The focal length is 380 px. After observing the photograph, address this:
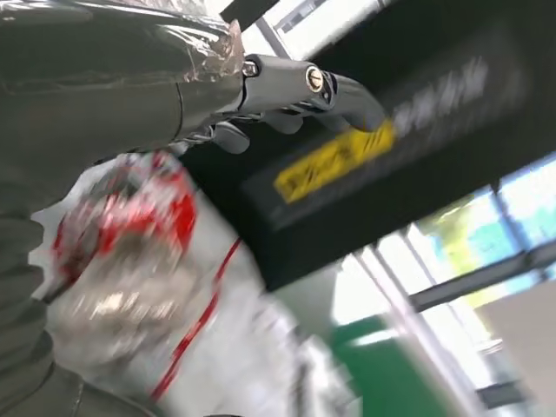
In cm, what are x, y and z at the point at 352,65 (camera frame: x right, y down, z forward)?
(4.2, -8.1, 21.2)

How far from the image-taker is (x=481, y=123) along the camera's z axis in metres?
0.20

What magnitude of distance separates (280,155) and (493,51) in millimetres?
133

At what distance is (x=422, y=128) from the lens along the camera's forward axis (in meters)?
0.22

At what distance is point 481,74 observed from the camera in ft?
0.64

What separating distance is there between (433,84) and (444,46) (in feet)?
0.07

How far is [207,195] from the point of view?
279mm

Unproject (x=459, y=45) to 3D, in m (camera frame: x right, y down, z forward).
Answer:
(0.095, -0.085, 0.192)

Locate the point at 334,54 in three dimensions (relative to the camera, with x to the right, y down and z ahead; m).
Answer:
(0.032, -0.088, 0.212)

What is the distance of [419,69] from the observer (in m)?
0.20

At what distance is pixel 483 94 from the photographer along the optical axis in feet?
0.65

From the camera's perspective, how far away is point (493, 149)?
20.9 centimetres

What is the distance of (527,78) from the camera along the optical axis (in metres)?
0.19

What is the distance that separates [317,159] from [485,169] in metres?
0.10

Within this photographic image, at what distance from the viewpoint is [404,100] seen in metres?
0.21
